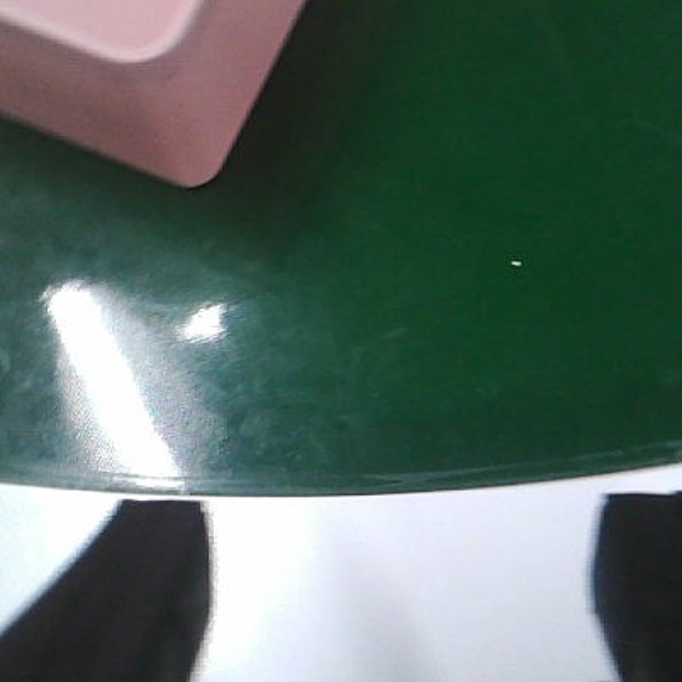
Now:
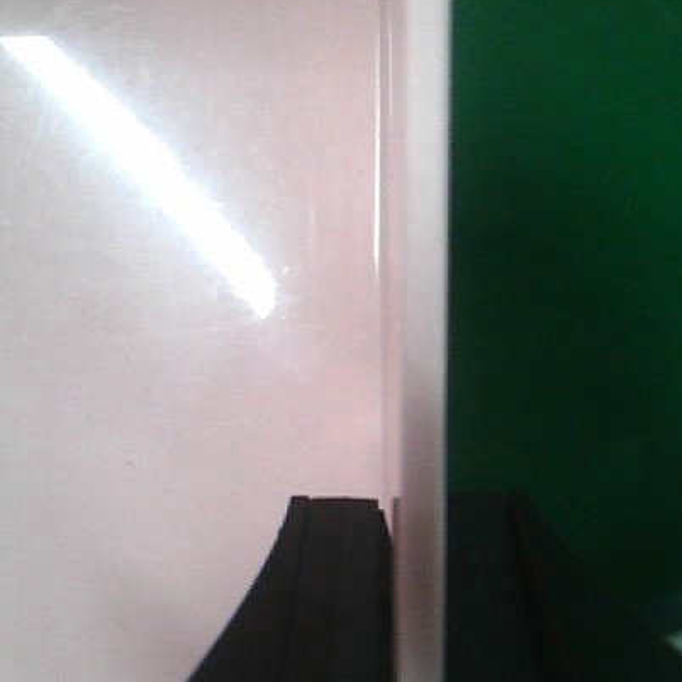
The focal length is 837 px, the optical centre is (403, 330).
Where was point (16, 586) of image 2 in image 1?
out of view
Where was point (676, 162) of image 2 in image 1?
[499, 99]
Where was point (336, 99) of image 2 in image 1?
out of view
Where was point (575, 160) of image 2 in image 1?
[416, 72]
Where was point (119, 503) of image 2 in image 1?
out of view
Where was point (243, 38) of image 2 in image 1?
out of view
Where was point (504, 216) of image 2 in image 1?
[339, 99]
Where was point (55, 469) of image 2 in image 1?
out of view
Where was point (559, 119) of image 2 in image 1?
[412, 35]
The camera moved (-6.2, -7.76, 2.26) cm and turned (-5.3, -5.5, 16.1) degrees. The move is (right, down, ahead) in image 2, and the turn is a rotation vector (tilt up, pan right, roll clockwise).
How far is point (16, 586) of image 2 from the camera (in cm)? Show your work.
Match in image 1: out of view, so can't triangulate
Depth by eye ~ 18.8 cm
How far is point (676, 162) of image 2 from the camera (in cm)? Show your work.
Match in image 1: (499, 99)
Lens distortion: small
With the camera's turn undone = (499, 99) rotated by (5.3, 5.5, -16.1) degrees = (502, -19)
Disparity in y = -19 - 162 = -181 px
Pixels from centre = -19 - 330 = -349 px
Depth = (focal length * move down - pixels from centre * move ahead) / disparity = (837 * (-7.76) - (-349) * 2.26) / (-181) = (-6495.12 - (-788.74)) / (-181) = -5706.38 / (-181) = 31.5 cm
